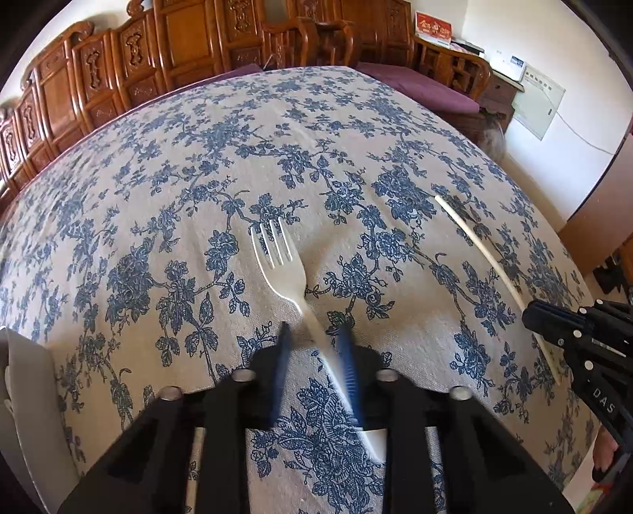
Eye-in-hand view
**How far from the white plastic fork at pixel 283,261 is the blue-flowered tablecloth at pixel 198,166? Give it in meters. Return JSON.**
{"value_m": 0.145}

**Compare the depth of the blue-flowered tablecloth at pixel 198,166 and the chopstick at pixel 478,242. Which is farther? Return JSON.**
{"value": "blue-flowered tablecloth"}

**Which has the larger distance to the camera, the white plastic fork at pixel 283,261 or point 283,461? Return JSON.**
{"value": "white plastic fork at pixel 283,261"}

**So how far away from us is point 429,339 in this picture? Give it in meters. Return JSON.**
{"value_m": 0.129}

